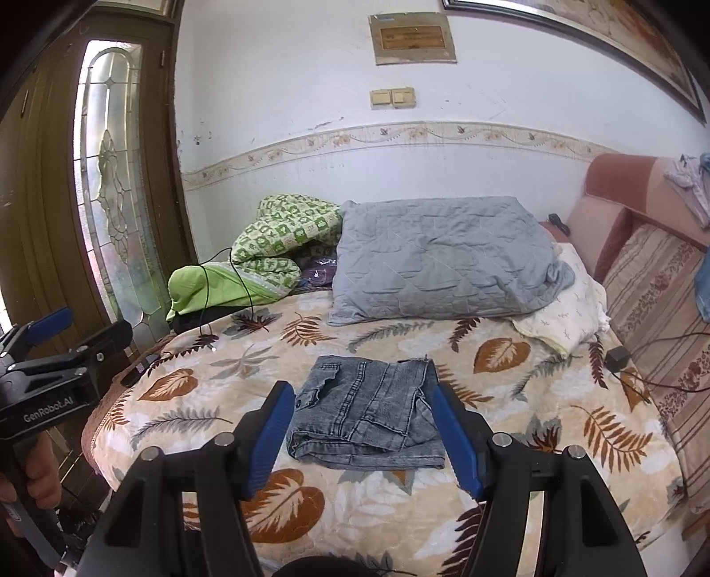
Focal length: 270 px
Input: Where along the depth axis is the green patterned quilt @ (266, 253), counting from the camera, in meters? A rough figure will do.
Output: 0.80 meters
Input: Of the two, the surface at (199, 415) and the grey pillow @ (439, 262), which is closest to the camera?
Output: the surface at (199, 415)
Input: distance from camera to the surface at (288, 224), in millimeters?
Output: 802 millimeters
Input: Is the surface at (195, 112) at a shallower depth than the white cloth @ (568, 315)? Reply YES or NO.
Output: NO
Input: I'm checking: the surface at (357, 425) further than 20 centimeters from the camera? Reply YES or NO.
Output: YES
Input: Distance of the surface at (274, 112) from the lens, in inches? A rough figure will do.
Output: 36 inches
